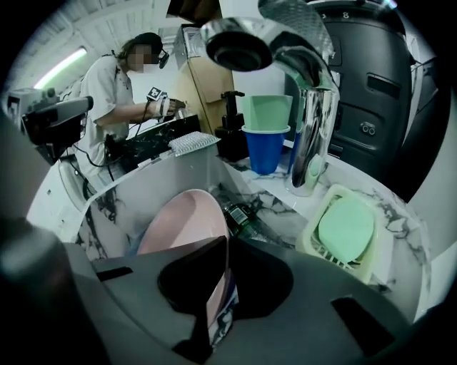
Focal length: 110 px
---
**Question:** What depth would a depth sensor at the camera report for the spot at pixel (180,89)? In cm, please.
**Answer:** Roughly 58.4 centimetres

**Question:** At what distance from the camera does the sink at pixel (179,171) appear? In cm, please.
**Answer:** Roughly 23.7 centimetres

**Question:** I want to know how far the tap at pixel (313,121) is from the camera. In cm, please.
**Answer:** Roughly 8.4 centimetres

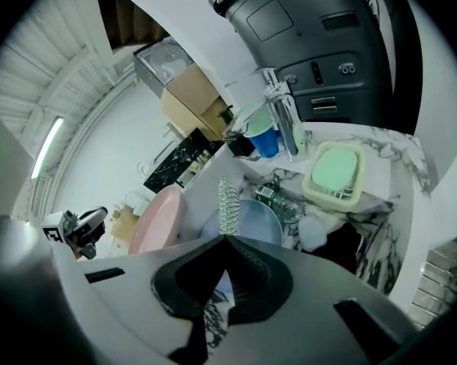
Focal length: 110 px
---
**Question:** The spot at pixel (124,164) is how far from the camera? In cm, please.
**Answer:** Roughly 215.1 centimetres

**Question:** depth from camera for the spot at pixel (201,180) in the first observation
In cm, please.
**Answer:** Roughly 28.5 centimetres

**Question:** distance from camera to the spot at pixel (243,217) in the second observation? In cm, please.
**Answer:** Roughly 34.3 centimetres

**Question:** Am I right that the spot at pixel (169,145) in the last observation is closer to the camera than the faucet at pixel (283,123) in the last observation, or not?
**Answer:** No

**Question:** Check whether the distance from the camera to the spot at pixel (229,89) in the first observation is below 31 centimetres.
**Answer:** No

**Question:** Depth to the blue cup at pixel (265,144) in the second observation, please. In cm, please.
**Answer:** Roughly 23.7 centimetres

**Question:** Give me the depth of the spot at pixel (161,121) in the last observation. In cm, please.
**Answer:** Roughly 235.2 centimetres

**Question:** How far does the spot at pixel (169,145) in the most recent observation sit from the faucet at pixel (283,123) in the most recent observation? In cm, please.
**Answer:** Roughly 133.1 centimetres

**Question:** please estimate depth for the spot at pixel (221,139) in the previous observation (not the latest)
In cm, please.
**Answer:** Roughly 22.4 centimetres

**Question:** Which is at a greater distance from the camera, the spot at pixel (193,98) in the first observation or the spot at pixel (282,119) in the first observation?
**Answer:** The spot at pixel (193,98) in the first observation

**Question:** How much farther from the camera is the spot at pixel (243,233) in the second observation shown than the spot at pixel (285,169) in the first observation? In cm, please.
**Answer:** 13.1 centimetres

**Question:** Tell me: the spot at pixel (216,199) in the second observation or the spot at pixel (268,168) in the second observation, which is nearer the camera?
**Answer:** The spot at pixel (268,168) in the second observation

